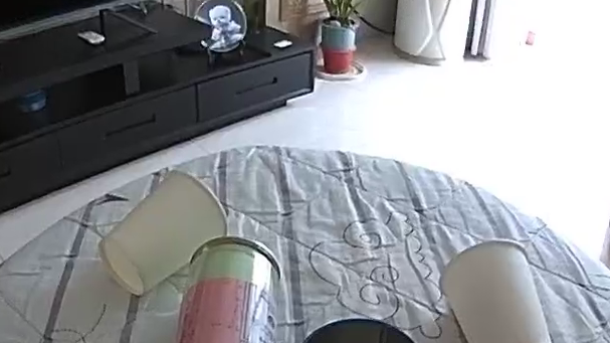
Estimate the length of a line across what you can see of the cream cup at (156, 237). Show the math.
Actual size ~ 10.4 cm
Endpoints: (112, 277), (209, 190)
Apparent size = sqrt((209 - 112)**2 + (277 - 190)**2) = 130 px
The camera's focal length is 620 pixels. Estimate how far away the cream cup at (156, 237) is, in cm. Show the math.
Depth = focal length * actual size / apparent size = 620 * 10.4 / 130 = 49.6 cm
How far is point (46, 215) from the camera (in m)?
1.753
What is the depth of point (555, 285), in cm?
49.9
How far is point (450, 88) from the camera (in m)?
2.562
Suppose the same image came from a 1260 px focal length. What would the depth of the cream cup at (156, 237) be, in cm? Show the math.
Depth = focal length * actual size / apparent size = 1260 * 10.4 / 130 = 100.8 cm
